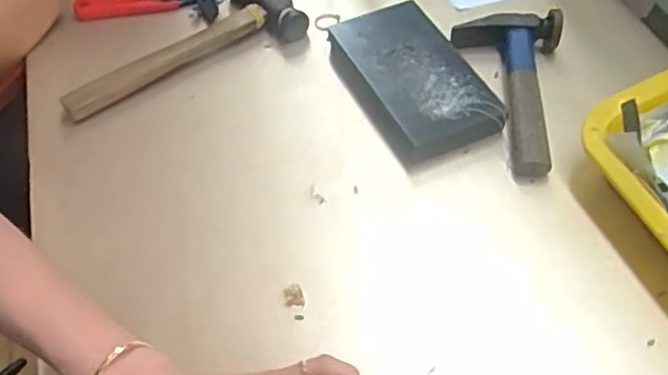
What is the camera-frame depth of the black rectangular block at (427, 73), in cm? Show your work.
Opposite edges: (364, 13), (462, 148)
Physical span across the line of sight: about 13.4 cm
Span in pixels = sqrt((462 - 364)^2 + (148 - 13)^2) = 167 px
Focal length: about 590 px
Depth = focal length * physical span / span in pixels = 590 * 13.4 / 167 = 47.3 cm
